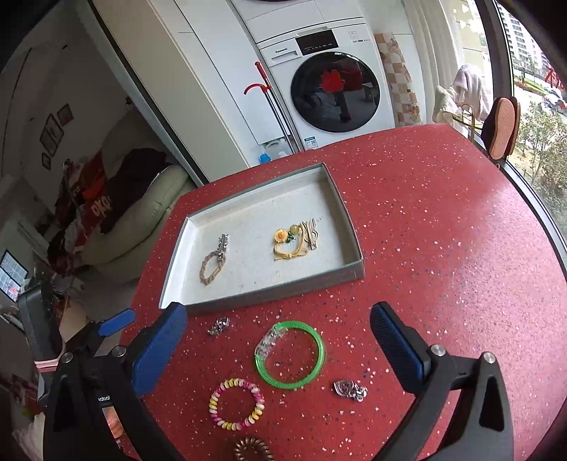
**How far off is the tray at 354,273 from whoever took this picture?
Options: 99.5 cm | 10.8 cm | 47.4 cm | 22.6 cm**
22.6 cm

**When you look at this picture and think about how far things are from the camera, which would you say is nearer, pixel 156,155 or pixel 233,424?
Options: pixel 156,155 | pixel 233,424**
pixel 233,424

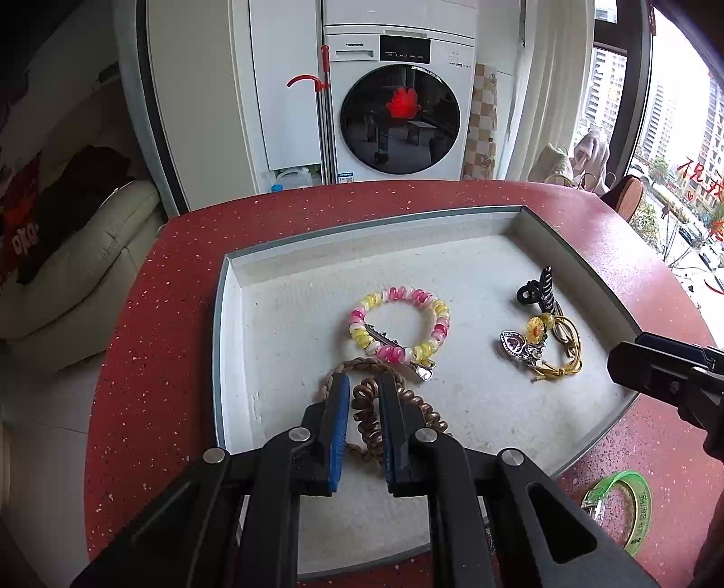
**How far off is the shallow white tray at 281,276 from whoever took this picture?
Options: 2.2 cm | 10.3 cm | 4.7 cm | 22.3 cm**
22.3 cm

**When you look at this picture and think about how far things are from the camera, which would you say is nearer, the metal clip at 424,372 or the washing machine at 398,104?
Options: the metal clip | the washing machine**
the metal clip

